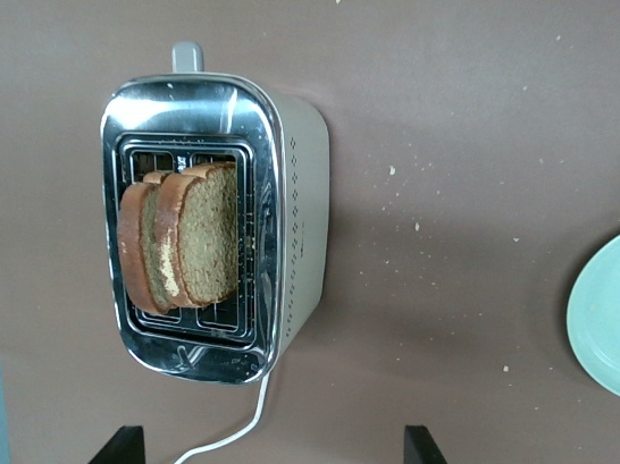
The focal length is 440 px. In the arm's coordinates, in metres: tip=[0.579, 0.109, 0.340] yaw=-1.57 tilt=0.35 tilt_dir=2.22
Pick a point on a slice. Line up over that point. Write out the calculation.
Slice: at (198, 197)
Spot straight below the gripper: (382, 233)
Gap right in the picture ≈ -0.109 m
Gap up in the picture ≈ 0.065 m
Picture right, in the arm's axes = (cos(yaw), sin(yaw)) = (cos(-1.57), sin(-1.57)) = (0.001, -1.000)
Picture up, in the arm's axes = (-sin(yaw), cos(yaw)) = (1.000, 0.001)
Move = gap right × picture right + gap up × picture up = -0.109 × (0.001, -1.000) + 0.065 × (1.000, 0.001) = (0.065, 0.109) m
Goal = tip + move = (0.579, 0.109) + (0.065, 0.109) = (0.644, 0.218) m
Length of the move = √(0.065² + 0.109²) = 0.127 m
Lined up before the move (within 0.02 m)? 0.127 ≥ 0.02, so no
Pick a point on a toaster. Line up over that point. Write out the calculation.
Toaster: at (179, 120)
Spot straight below the gripper: (382, 233)
Gap right in the picture ≈ -0.130 m
Gap up in the picture ≈ 0.118 m
Picture right, in the arm's axes = (cos(yaw), sin(yaw)) = (cos(-1.57), sin(-1.57)) = (0.001, -1.000)
Picture up, in the arm's axes = (-sin(yaw), cos(yaw)) = (1.000, 0.001)
Move = gap right × picture right + gap up × picture up = -0.130 × (0.001, -1.000) + 0.118 × (1.000, 0.001) = (0.118, 0.130) m
Goal = tip + move = (0.579, 0.109) + (0.118, 0.130) = (0.697, 0.239) m
Length of the move = √(0.118² + 0.130²) = 0.176 m
Lined up before the move (within 0.02 m)? 0.176 ≥ 0.02, so no
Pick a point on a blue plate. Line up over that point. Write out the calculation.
Blue plate: at (616, 297)
Spot straight below the gripper: (382, 233)
Gap right in the picture ≈ 0.234 m
Gap up in the picture ≈ -0.053 m
Picture right, in the arm's axes = (cos(yaw), sin(yaw)) = (cos(-1.57), sin(-1.57)) = (0.001, -1.000)
Picture up, in the arm's axes = (-sin(yaw), cos(yaw)) = (1.000, 0.001)
Move = gap right × picture right + gap up × picture up = 0.234 × (0.001, -1.000) + (-0.053) × (1.000, 0.001) = (-0.053, -0.234) m
Goal = tip + move = (0.579, 0.109) + (-0.053, -0.234) = (0.526, -0.125) m
Length of the move = √((-0.053)² + (-0.234)²) = 0.240 m
Lined up before the move (within 0.02 m)? 0.240 ≥ 0.02, so no
